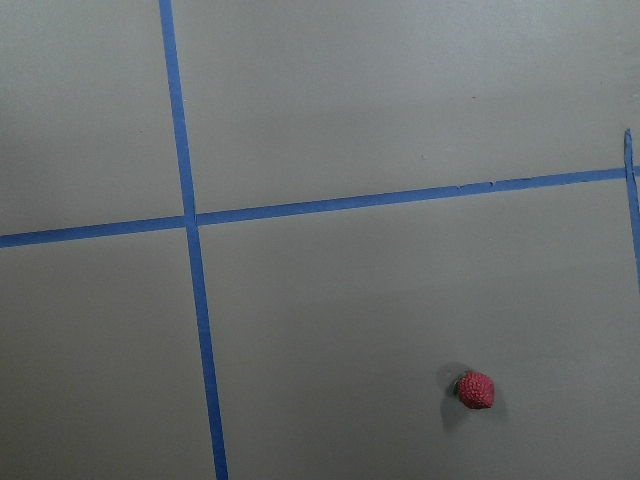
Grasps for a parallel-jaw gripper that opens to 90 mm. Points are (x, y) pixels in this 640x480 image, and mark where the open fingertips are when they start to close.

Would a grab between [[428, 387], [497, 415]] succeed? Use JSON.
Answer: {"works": true}

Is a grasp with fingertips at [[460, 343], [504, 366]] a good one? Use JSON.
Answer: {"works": false, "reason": "misses"}

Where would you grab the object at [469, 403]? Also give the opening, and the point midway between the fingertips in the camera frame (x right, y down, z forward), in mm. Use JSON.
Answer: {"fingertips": [[444, 410], [498, 366]], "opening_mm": 62, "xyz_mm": [132, 127, 406]}

